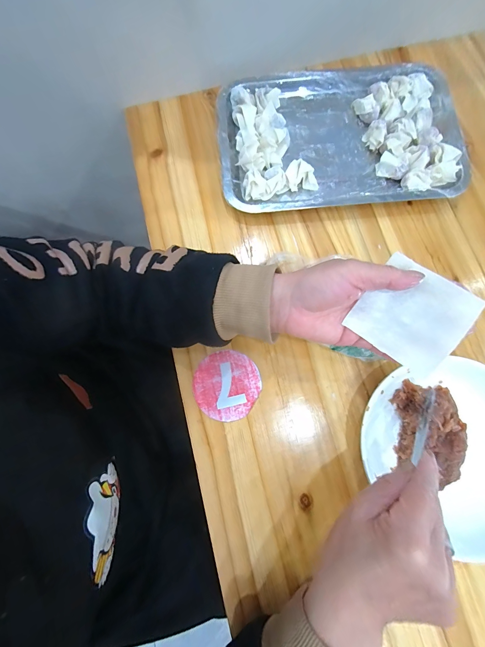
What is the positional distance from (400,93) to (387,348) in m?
0.357

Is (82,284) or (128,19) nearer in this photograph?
(82,284)

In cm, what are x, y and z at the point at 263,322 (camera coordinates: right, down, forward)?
(1.8, -0.1, 24.2)

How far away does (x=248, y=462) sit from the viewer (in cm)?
29.7

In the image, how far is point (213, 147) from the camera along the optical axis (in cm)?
37.5

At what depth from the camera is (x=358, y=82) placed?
371 millimetres

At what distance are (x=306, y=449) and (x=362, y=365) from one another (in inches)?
4.31

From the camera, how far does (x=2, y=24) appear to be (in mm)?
300

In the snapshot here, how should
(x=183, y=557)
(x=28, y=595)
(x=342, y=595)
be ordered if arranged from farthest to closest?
(x=183, y=557) → (x=342, y=595) → (x=28, y=595)

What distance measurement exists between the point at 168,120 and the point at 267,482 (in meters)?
0.466

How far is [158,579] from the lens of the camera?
0.362m

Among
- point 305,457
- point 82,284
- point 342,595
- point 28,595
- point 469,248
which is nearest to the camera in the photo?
point 28,595

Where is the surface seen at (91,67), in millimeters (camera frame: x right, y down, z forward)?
(-199, -339, 367)

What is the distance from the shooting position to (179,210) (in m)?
0.360

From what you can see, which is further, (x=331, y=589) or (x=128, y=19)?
(x=128, y=19)

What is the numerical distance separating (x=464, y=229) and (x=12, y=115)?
63.0cm

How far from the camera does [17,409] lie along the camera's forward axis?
0.183 m

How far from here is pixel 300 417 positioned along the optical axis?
0.305m

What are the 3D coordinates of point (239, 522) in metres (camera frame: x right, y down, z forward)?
(-0.003, 0.198, 0.286)

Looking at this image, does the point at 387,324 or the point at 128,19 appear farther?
the point at 128,19

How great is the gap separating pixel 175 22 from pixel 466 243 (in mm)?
450

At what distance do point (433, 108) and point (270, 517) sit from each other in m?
0.527

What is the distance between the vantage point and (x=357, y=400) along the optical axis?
308mm
